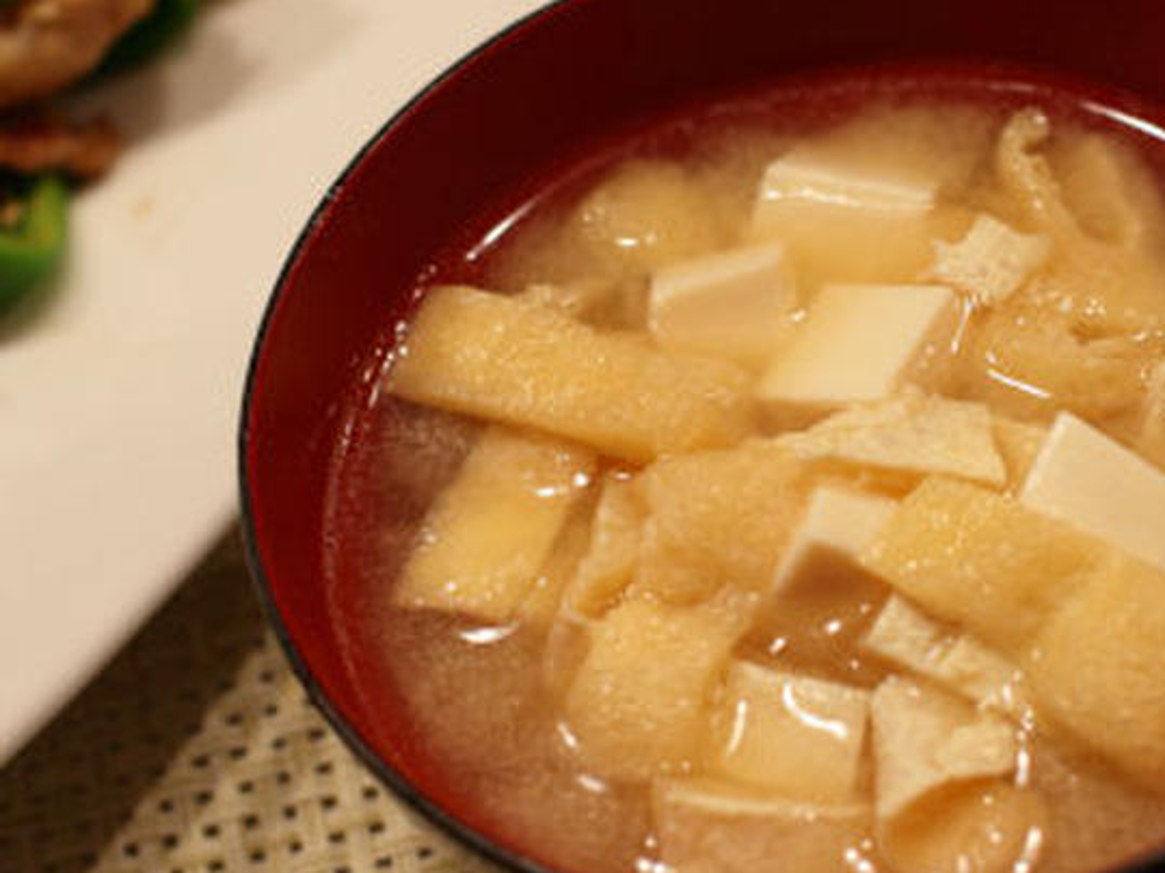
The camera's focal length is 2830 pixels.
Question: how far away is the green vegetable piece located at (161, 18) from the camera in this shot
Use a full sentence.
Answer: Along the camera's viewing axis, the green vegetable piece located at (161, 18) is 14.9 in out.

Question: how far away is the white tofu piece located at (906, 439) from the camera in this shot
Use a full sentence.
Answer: Along the camera's viewing axis, the white tofu piece located at (906, 439) is 10.0 in out.

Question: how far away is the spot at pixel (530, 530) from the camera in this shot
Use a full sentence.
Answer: Along the camera's viewing axis, the spot at pixel (530, 530) is 10.3 in out.

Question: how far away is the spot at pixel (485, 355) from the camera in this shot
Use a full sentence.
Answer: Along the camera's viewing axis, the spot at pixel (485, 355) is 10.7 in out.

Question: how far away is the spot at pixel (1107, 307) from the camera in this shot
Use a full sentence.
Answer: Along the camera's viewing axis, the spot at pixel (1107, 307) is 10.6 in out.

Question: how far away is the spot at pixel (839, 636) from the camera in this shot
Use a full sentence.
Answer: Along the camera's viewing axis, the spot at pixel (839, 636) is 9.9 in out.

